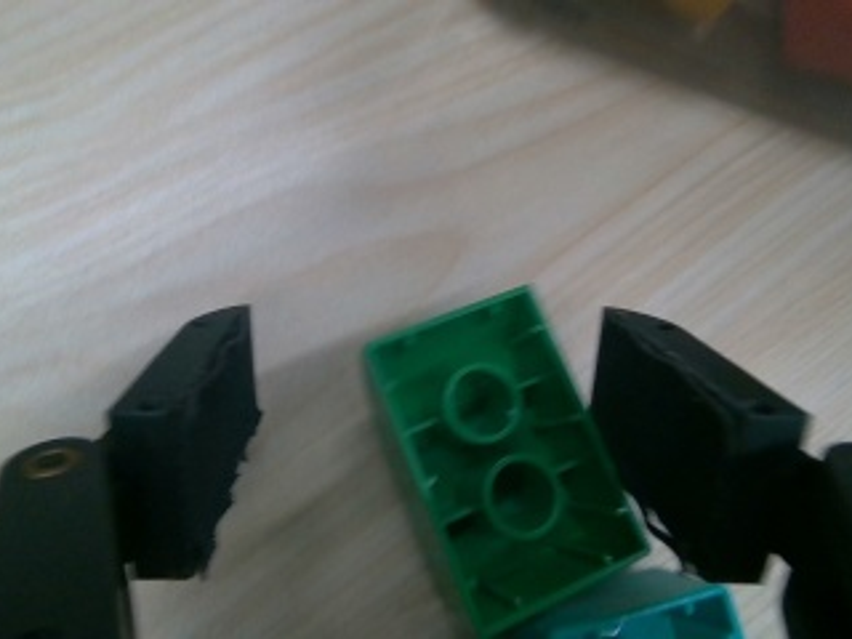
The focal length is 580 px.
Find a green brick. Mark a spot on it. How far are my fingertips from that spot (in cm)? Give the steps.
Where the fingertips would meet: at (424, 358), depth ~ 11.4 cm
Green brick: at (531, 525), depth ~ 9.4 cm
Forward = object depth - fingertip depth = 9.4 - 11.4 = -2.0 cm
Right of the fingertips ~ 1.6 cm
Down from the fingertips ~ 2.6 cm
Total distance = sqrt(forward**2 + right**2 + down**2) = sqrt((-2.0)**2 + 1.6**2 + 2.6**2) = 3.6 cm
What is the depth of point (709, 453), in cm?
6.8
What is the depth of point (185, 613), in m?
0.103
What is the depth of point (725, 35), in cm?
15.0
